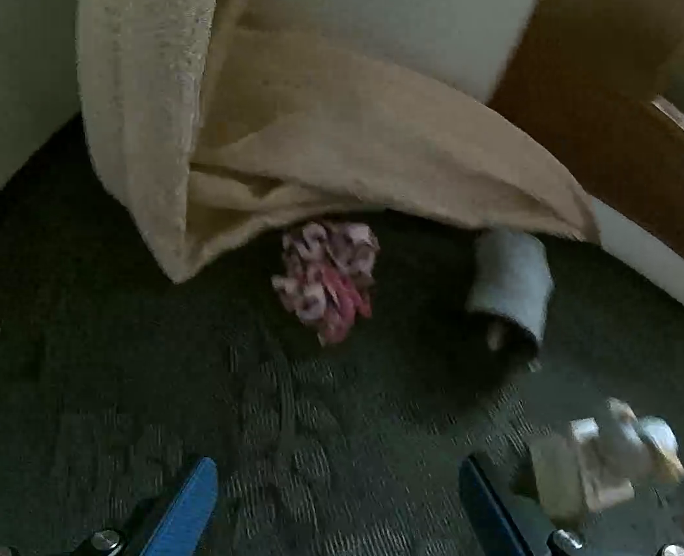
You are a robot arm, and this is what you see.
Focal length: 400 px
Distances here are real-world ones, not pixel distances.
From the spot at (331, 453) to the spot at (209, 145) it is 0.197 m.
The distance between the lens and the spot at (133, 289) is 0.229 m.
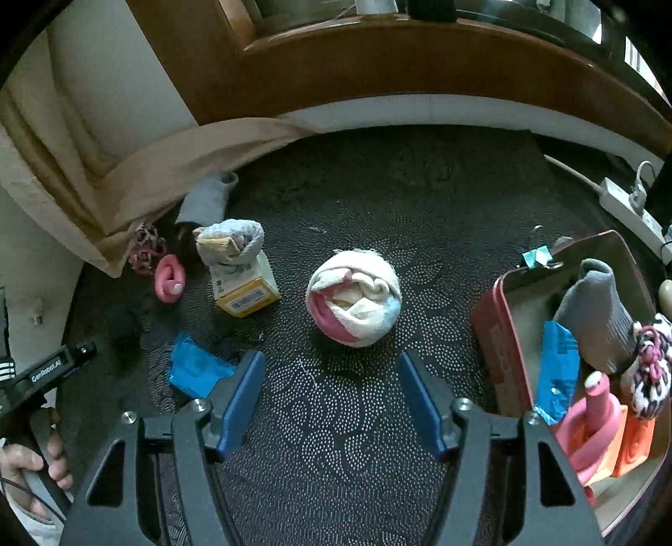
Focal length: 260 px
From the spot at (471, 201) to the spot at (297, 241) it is 0.183 m.
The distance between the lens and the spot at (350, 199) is 0.258 m.
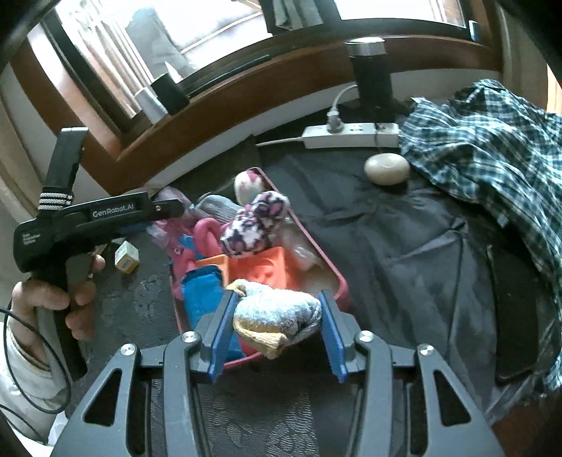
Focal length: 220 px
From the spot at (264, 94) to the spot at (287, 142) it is 0.146 m.
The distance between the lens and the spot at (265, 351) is 0.094 m.
